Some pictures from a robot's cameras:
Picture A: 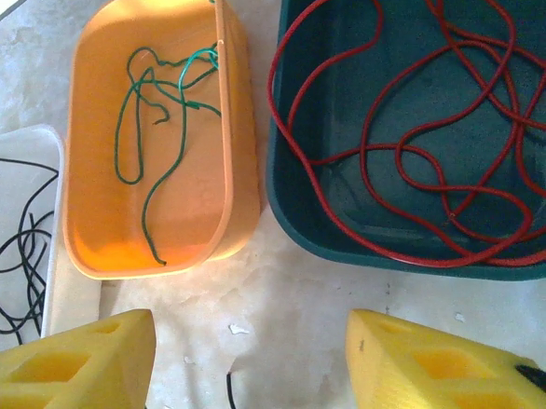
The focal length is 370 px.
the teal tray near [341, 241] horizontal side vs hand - right
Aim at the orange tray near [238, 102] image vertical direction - up
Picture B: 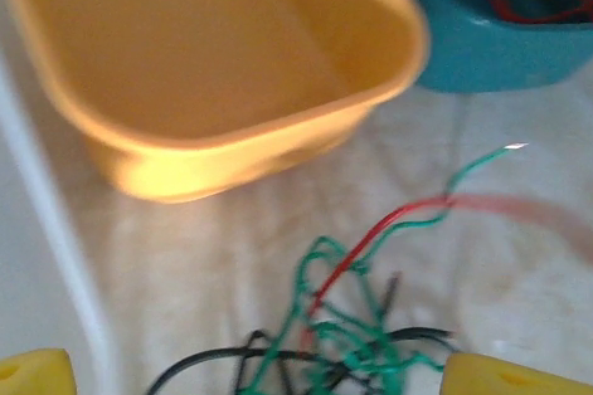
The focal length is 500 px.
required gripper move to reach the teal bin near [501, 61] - right by 0.13 m, up by 0.02 m and forward by 0.20 m
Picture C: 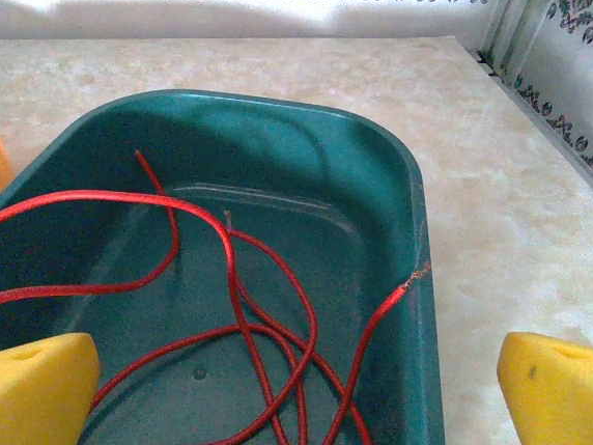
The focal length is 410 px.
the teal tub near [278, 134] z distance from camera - 0.22 m
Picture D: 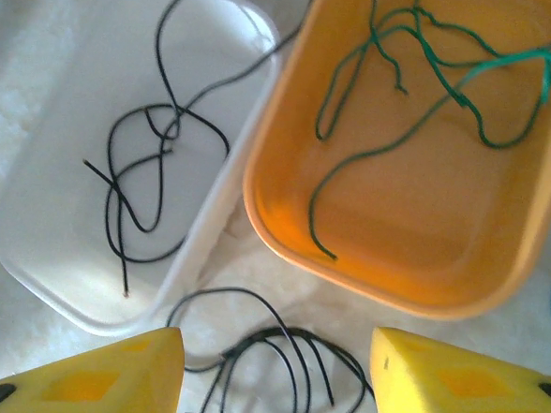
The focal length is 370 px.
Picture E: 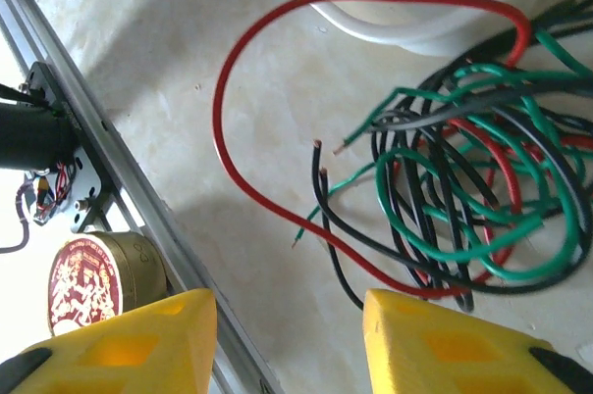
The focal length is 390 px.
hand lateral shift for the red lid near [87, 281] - left by 0.15 m
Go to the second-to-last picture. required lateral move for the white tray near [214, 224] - left
